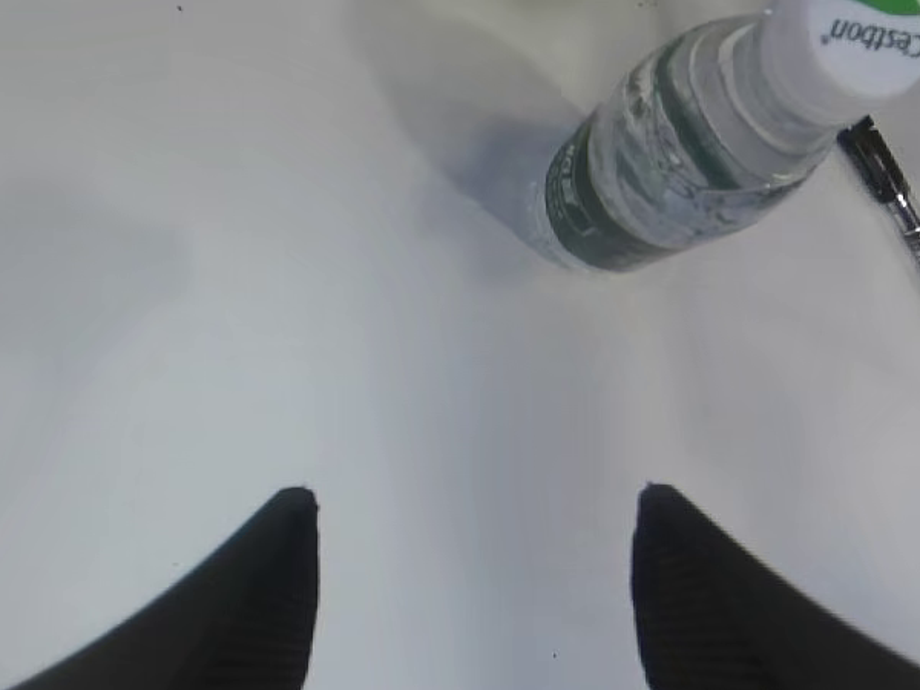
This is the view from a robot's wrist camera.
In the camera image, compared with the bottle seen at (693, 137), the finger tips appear lower.
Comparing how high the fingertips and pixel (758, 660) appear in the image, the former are higher.
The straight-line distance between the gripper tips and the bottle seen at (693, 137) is 12.4 centimetres.
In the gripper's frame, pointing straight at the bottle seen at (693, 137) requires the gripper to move up.
